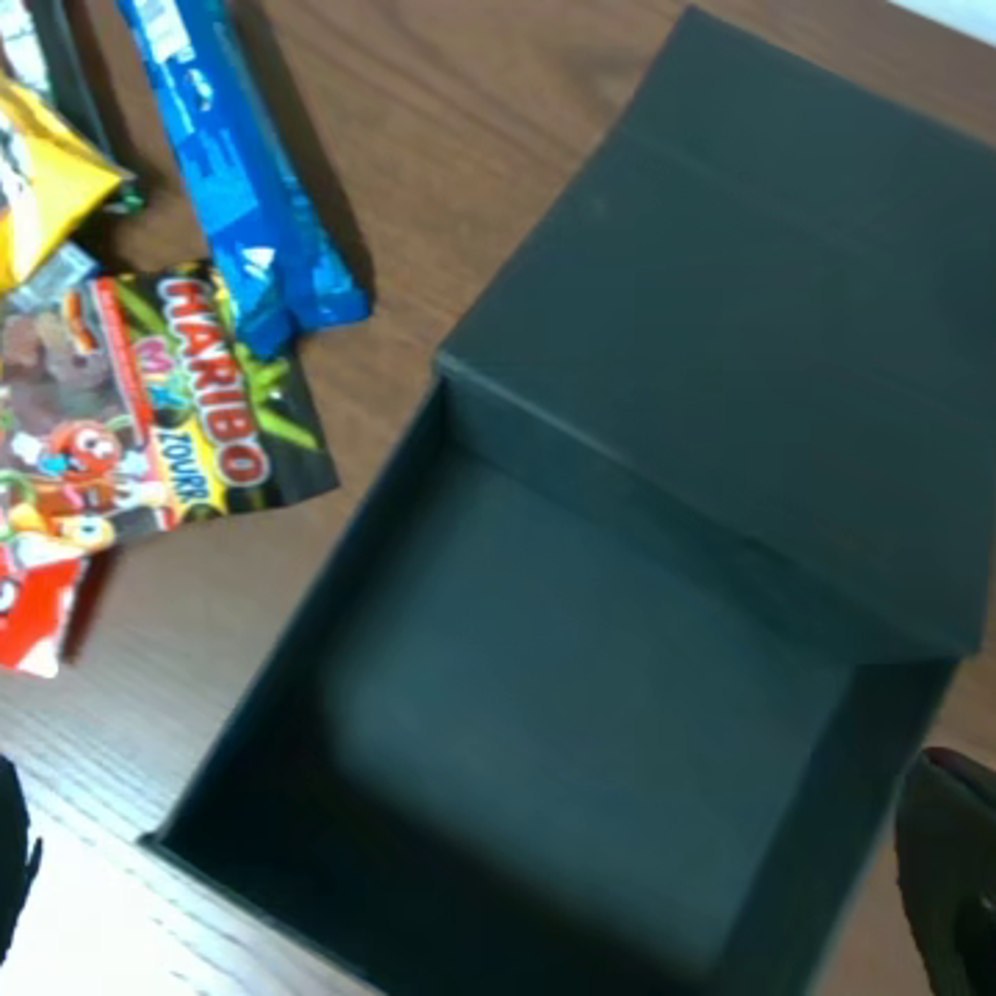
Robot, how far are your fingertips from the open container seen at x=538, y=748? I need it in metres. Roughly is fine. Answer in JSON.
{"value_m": 0.27}
